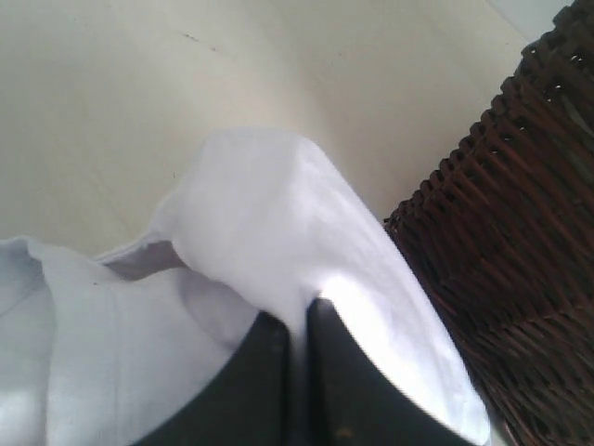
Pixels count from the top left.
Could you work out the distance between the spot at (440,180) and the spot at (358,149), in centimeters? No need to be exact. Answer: 13cm
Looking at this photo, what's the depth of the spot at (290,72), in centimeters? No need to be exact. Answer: 44cm
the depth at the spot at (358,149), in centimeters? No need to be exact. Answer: 42cm
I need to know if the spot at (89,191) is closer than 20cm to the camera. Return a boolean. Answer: false
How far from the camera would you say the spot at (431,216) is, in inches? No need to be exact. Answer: 12in
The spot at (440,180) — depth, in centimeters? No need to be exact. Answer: 30cm
